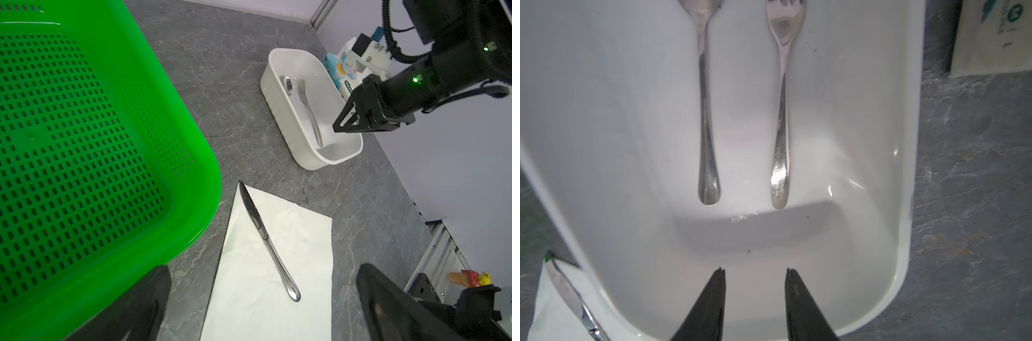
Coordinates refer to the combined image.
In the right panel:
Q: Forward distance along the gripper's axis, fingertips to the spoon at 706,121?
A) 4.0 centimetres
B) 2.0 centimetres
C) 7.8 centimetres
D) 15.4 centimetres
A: C)
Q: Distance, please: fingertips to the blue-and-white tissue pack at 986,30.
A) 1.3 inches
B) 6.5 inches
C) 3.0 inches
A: B)
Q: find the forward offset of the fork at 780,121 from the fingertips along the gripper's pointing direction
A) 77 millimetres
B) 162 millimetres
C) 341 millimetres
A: A)
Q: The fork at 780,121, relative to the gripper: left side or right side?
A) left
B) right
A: B)
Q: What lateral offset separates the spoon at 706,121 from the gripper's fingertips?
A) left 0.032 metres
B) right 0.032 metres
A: A)
